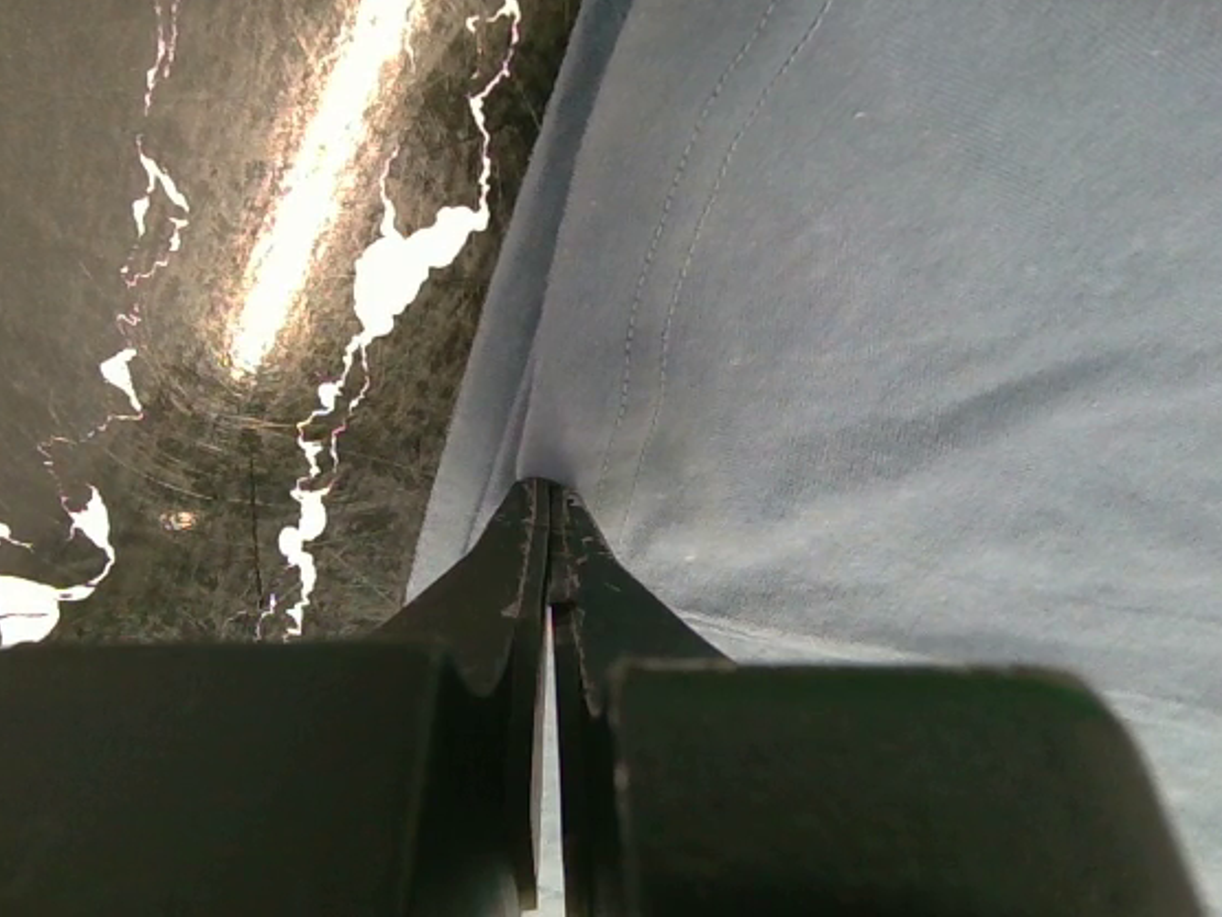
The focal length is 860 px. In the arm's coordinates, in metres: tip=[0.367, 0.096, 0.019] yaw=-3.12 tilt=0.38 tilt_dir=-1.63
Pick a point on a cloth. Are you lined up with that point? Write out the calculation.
Cloth: pixel (891, 236)
Going straight down, the gripper lands at: (551, 483)
Offset right in the image ~ 0.052 m
Offset up in the image ~ 0.048 m
Image right, in the arm's axes = (cos(yaw), sin(yaw)) = (cos(-3.12), sin(-3.12)) = (-1.000, -0.022)
Image up, in the arm's axes = (-sin(yaw), cos(yaw)) = (0.022, -1.000)
Move = offset right * image right + offset up * image up = 0.052 * (-1.000, -0.022) + 0.048 * (0.022, -1.000) = (-0.051, -0.049) m
New position = tip + move = (0.367, 0.096) + (-0.051, -0.049) = (0.316, 0.047) m
Length of the move = sqrt((-0.051)**2 + (-0.049)**2) = 0.071 m
Lined up (within 0.02 m)? 0.071 >= 0.02, so no
